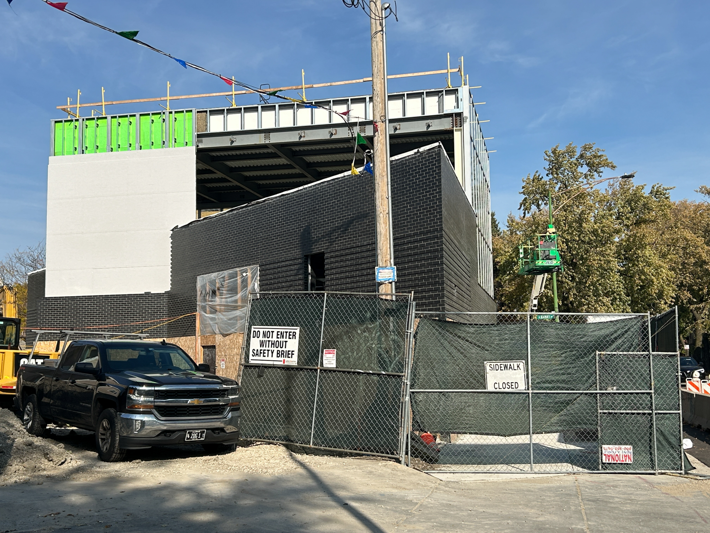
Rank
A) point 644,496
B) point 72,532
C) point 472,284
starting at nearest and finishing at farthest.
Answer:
point 72,532, point 644,496, point 472,284

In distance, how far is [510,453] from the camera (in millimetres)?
11266

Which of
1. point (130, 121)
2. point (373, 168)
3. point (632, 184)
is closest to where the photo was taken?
point (373, 168)

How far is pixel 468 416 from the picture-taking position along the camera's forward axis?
987 centimetres

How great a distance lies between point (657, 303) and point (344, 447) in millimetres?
35600

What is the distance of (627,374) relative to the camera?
32.4 ft

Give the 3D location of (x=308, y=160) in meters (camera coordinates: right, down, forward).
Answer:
(-2.05, -4.69, 30.12)

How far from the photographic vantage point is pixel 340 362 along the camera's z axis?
33.1ft

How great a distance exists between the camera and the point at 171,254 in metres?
25.1

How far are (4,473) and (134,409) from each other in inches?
65.5

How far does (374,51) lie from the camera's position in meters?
11.6

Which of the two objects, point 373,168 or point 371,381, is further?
point 373,168

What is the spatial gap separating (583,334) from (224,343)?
41.9 feet

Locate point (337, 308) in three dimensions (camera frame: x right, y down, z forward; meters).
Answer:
(-0.26, 0.63, 10.30)

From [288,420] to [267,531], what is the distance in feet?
13.6

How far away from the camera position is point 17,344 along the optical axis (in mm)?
16516

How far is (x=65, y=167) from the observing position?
26.6 meters

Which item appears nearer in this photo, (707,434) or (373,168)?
(373,168)

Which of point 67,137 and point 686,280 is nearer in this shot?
point 67,137

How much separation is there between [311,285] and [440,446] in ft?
26.0

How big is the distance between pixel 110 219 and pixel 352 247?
44.6 ft

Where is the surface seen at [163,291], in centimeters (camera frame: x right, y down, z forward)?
(-705, 90, 2494)

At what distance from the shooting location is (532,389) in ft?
32.3
